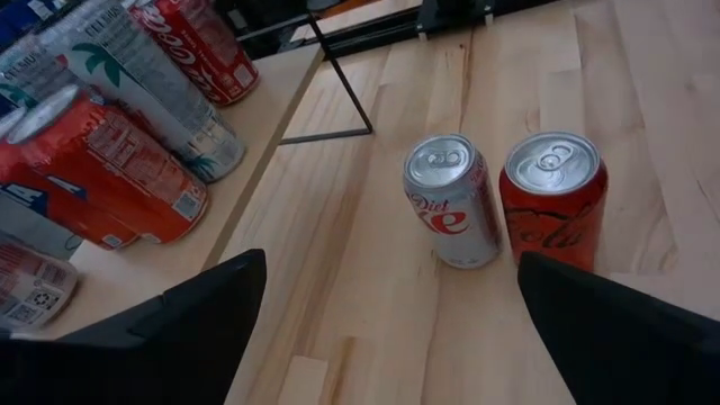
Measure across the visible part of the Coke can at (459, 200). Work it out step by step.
True span ≈ 6.0 cm
Opposite edges: (416, 209), (491, 194)
Span in the image = √((491 − 416)² + (209 − 194)²) = 76 px
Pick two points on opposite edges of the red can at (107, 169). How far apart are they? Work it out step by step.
True span ≈ 6.5 cm
Opposite edges: (88, 202), (135, 126)
Span in the image = √((135 − 88)² + (202 − 126)²) = 89 px
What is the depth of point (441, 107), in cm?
50.3
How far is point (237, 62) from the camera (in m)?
0.391
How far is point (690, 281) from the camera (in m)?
0.271
